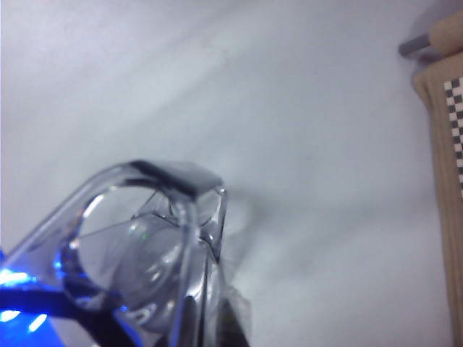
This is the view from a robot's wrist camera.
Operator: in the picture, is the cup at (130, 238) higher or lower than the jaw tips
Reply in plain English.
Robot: In the picture, the cup at (130, 238) appears higher than the jaw tips.
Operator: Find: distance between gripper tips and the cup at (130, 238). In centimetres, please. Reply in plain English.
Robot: The straight-line distance between the gripper tips and the cup at (130, 238) is 7.9 centimetres.
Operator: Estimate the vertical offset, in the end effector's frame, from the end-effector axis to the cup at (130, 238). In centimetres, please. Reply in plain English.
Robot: The up/down move of the end effector in its own frame that lines it up with the cup at (130, 238) is 3.0 centimetres down.
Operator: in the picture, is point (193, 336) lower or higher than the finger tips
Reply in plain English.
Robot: Point (193, 336) is lower in the picture.
